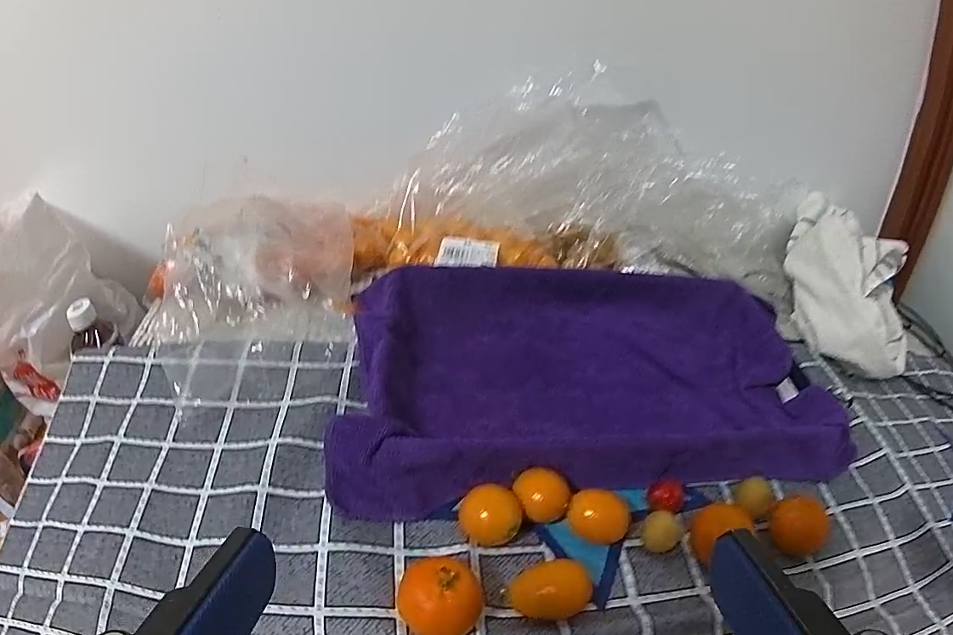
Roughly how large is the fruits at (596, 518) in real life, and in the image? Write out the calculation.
Actual size ~ 2.9 cm
Endpoints: (585, 538), (612, 493)
Apparent size = sqrt((612 - 585)**2 + (538 - 493)**2) = 52 px
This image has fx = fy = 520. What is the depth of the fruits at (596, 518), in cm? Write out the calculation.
Depth = focal length * actual size / apparent size = 520 * 2.9 / 52 = 29.0 cm
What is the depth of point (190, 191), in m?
0.49
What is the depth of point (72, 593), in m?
0.21
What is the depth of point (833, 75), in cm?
46.1
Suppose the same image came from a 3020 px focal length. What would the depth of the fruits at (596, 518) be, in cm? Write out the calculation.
Depth = focal length * actual size / apparent size = 3020 * 2.9 / 52 = 168.4 cm
